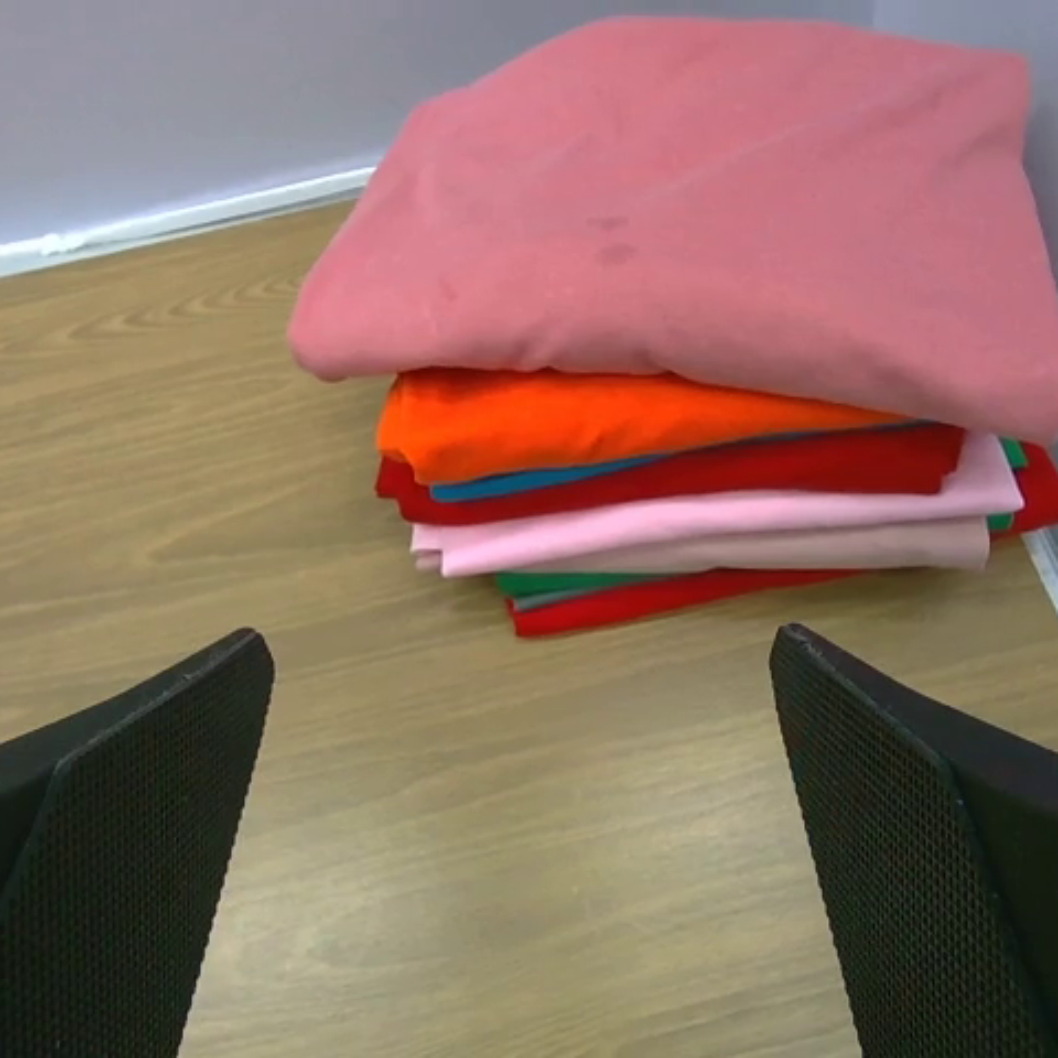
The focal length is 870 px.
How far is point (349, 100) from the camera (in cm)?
53.9
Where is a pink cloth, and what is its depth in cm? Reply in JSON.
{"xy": [776, 208], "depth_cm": 31.8}
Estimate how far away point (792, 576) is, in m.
0.410
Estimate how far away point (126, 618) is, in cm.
45.1
